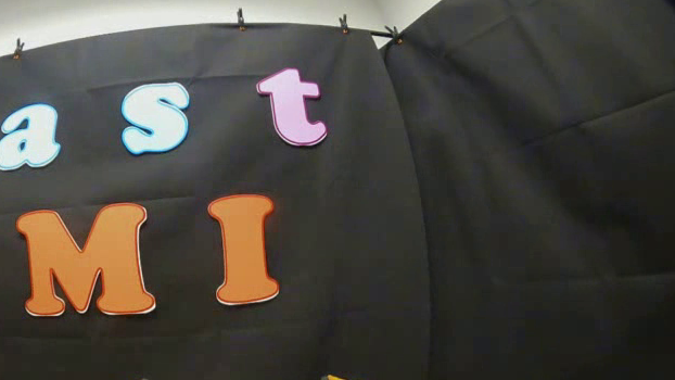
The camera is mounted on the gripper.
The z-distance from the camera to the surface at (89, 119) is 30in.
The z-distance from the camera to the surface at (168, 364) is 27in.
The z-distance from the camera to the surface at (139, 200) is 30in.
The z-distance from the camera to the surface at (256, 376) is 30in.
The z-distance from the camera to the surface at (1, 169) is 24in.
